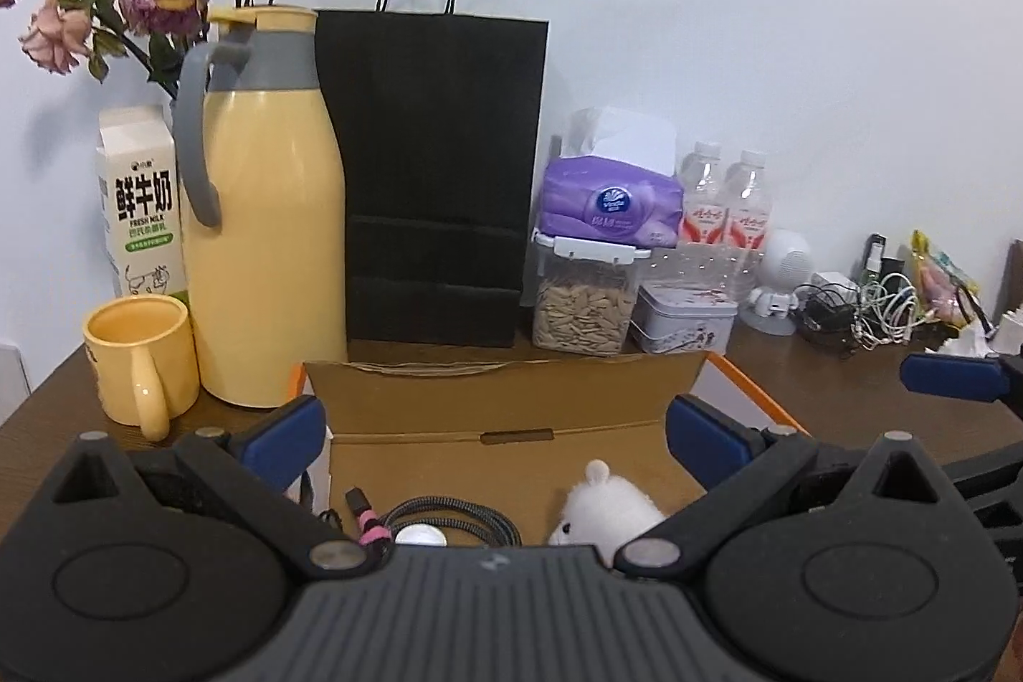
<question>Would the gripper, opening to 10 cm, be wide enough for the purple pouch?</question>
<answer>yes</answer>
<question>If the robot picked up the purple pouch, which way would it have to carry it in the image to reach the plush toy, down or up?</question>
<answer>down</answer>
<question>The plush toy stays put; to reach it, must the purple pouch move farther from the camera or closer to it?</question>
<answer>closer</answer>
